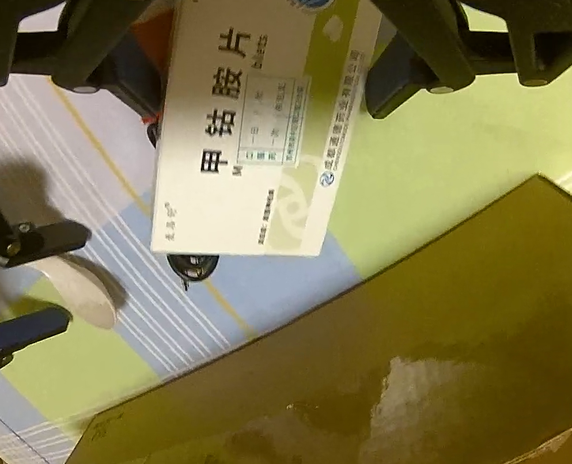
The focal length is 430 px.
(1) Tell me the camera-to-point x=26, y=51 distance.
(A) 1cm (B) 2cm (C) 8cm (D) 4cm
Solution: C
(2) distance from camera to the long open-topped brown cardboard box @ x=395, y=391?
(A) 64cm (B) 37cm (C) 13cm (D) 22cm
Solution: C
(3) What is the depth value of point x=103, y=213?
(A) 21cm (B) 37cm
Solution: A
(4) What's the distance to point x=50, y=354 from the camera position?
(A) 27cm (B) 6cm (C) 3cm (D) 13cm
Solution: A
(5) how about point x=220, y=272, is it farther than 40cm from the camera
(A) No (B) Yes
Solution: A
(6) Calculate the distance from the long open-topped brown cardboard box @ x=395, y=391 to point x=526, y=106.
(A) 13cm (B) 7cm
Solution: A
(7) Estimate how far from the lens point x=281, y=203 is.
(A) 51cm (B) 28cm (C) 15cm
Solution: C
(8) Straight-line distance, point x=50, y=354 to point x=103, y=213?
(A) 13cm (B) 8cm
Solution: A
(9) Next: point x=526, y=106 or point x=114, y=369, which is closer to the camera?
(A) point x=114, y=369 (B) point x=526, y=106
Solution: B
